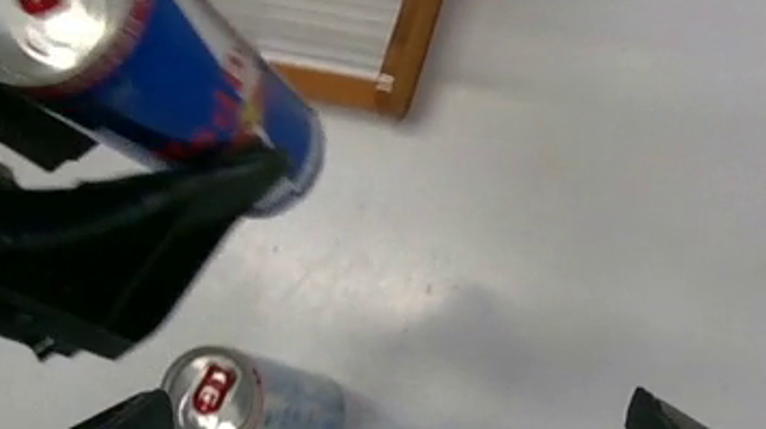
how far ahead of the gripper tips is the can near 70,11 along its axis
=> about 104 millimeters
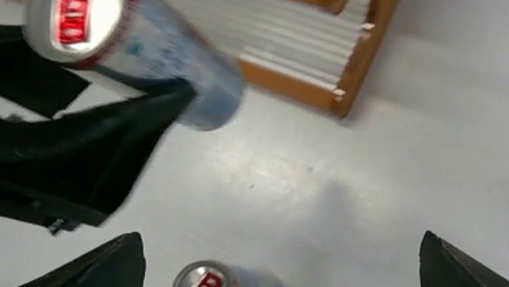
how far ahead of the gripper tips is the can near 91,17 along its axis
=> about 116 millimeters
